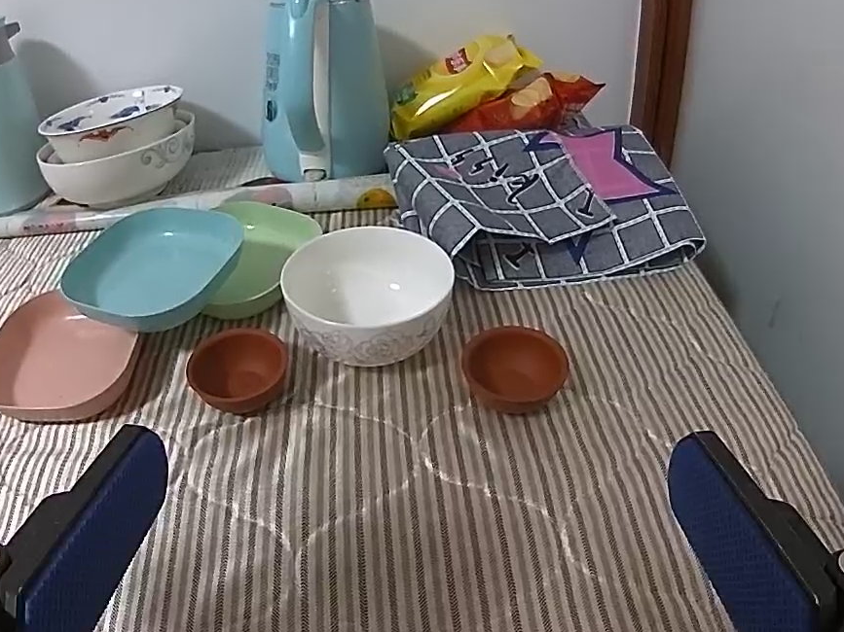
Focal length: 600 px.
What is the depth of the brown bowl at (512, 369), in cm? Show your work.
Real span ≈ 7.1 cm
Edge pixels: (462, 369), (568, 369)
Span in pixels = 568 - 462 = 106 px
Depth = focal length * real span / span in pixels = 600 * 7.1 / 106 = 40.2 cm
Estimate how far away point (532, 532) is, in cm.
31.3
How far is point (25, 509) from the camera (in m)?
0.307
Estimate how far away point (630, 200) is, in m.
0.535
